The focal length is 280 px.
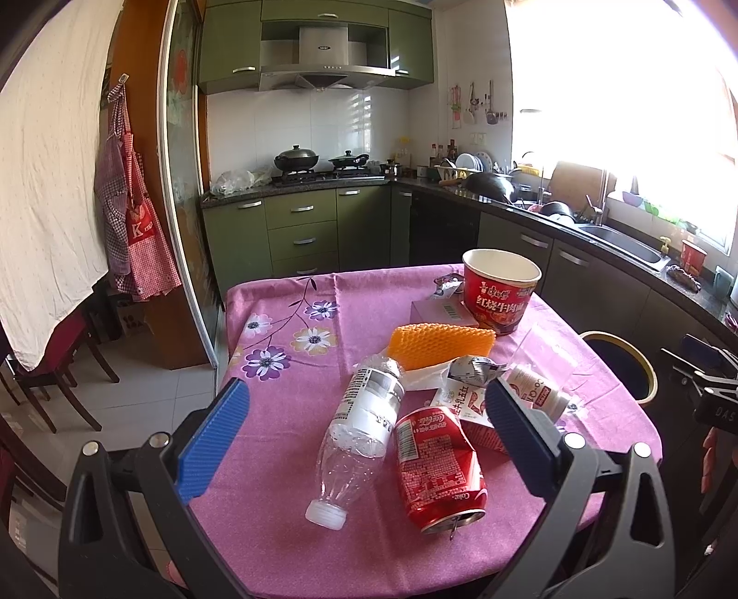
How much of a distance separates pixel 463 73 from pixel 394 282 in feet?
6.52

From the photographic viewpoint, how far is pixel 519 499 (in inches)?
7.77

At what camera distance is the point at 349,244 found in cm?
195.6

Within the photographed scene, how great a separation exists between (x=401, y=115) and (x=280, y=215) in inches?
57.75

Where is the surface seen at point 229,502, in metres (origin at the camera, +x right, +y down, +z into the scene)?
(-0.132, 0.194, 0.201)

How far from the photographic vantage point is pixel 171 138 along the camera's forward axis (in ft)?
3.07

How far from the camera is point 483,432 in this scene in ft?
0.82

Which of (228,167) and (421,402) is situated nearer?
(421,402)

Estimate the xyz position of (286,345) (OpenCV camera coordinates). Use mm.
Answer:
(-122, 65, 421)

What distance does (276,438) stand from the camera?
276mm

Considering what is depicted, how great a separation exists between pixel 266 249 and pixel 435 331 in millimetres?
1632

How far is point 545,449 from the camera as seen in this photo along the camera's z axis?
6.3 centimetres

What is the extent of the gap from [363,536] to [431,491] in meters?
0.08

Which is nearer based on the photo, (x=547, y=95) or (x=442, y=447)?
(x=442, y=447)

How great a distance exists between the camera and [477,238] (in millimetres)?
1206

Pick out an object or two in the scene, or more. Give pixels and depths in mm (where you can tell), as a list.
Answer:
- dented red cola can (438, 465): 202 mm
- hanging apron (133, 239): 869 mm
- clear plastic bottle (360, 428)
- orange foam net (440, 343)
- purple flowered tablecloth (286, 520): 194 mm
- red noodle bowl (500, 290): 384 mm

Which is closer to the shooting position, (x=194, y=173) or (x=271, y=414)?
(x=271, y=414)

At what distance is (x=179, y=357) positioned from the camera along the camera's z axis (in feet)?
4.27
